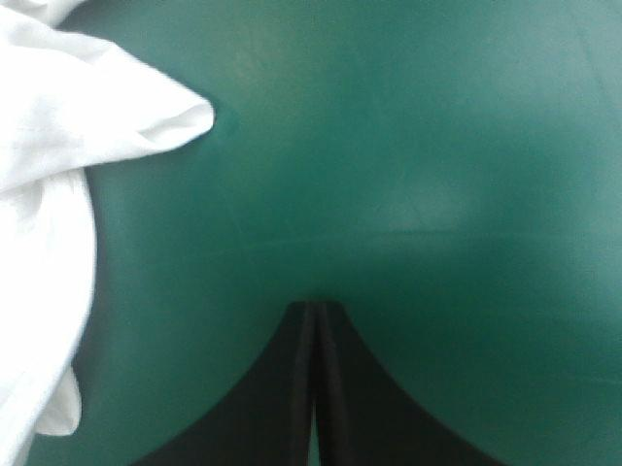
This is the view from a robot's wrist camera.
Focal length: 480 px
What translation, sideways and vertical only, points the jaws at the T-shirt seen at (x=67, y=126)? It needs 0.067 m to the left and 0.048 m up.
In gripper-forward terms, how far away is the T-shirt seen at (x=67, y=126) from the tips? It's 0.027 m.
